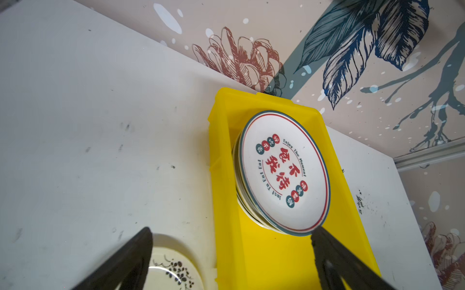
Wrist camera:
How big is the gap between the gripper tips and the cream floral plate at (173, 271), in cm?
18.6 cm
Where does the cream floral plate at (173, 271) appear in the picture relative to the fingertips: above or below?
below
